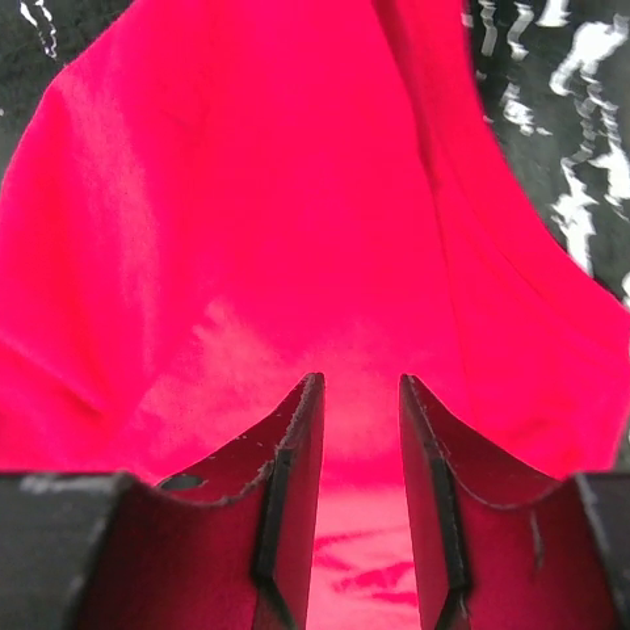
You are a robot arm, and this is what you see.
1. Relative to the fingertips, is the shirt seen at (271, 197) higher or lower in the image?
higher
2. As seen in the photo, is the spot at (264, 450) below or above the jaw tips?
below
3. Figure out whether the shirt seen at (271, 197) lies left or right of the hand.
left
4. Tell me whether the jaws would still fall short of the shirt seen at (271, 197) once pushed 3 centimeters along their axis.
yes
